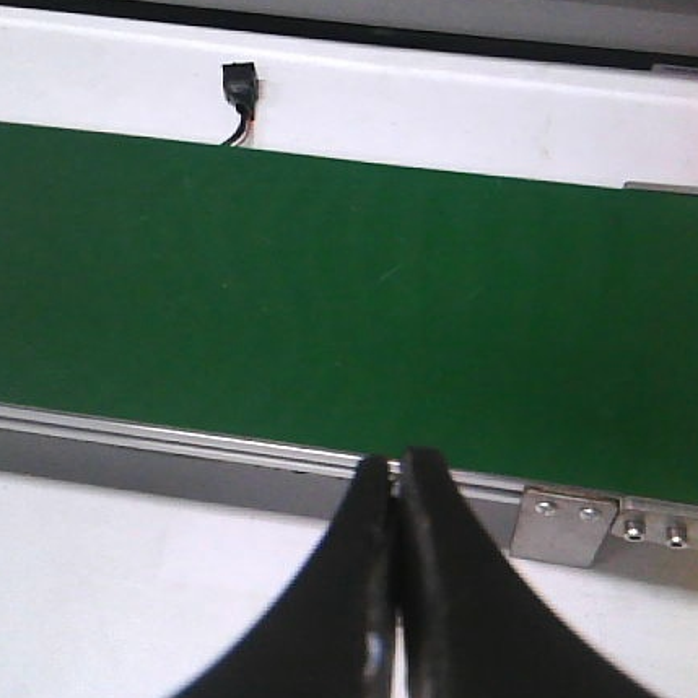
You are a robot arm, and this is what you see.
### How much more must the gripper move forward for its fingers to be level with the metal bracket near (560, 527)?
15.4 centimetres

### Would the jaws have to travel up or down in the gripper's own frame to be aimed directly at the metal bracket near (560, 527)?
down

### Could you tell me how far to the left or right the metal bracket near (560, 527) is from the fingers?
right 5.8 centimetres

